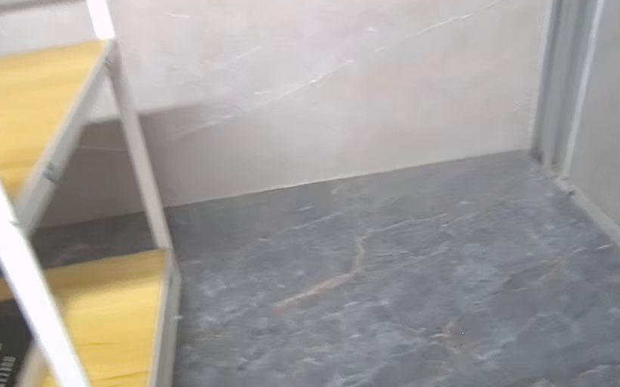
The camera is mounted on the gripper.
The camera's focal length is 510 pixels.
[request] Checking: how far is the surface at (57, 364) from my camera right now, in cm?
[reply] 20.9 cm
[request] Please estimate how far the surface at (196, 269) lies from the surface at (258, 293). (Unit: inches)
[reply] 2.7 in
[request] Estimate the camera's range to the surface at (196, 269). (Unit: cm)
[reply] 46.4 cm
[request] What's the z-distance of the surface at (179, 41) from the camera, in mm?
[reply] 489 mm
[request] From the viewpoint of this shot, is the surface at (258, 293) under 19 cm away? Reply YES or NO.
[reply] NO
